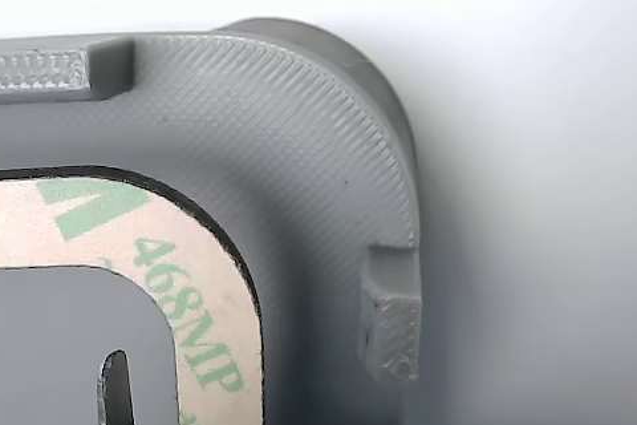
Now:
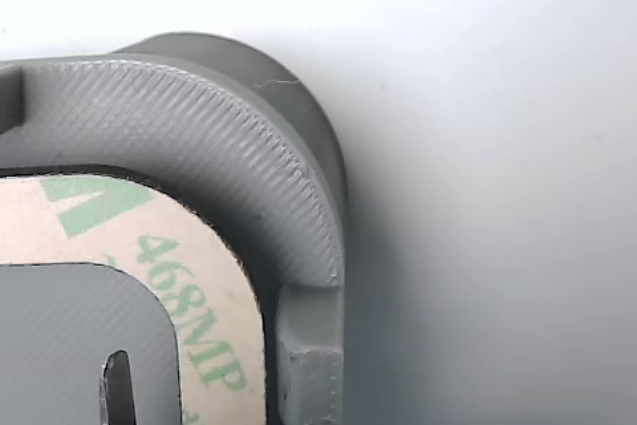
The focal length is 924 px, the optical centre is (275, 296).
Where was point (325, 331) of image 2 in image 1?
[405, 282]
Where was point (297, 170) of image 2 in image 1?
[382, 141]
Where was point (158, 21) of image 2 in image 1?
[246, 6]
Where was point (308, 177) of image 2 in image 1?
[391, 147]
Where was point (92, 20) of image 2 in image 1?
[184, 2]
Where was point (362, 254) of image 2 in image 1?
[428, 229]
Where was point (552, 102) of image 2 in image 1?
[605, 97]
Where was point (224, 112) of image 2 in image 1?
[318, 86]
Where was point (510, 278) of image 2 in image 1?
[562, 257]
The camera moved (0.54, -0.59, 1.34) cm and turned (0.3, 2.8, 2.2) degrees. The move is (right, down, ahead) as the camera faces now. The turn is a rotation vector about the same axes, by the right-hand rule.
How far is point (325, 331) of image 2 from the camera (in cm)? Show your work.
In image 1: (405, 282)
Lens distortion: small
Without the rotation = (405, 282) rotated by (-0.3, -2.8, -2.2) degrees = (359, 283)
Shift in y = 283 - 331 = -48 px
Pixels from centre = 283 - 296 = -13 px
Depth = (focal length * move down - pixels from centre * move ahead) / shift = (924 * (-0.59) - (-13) * 1.34) / (-48) = (-545.16 - (-17.42)) / (-48) = -527.74 / (-48) = 11.0 cm
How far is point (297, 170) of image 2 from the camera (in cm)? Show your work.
In image 1: (382, 141)
Lens distortion: small
Without the rotation = (382, 141) rotated by (-0.3, -2.8, -2.2) degrees = (331, 144)
Shift in x = 331 - 297 = 34 px
Pixels from centre = 331 - 275 = 56 px
Depth = (focal length * move right - pixels from centre * move ahead) / shift = (924 * 0.54 - 56 * 1.34) / 34 = (498.96 - 75.04) / 34 = 423.92 / 34 = 12.5 cm
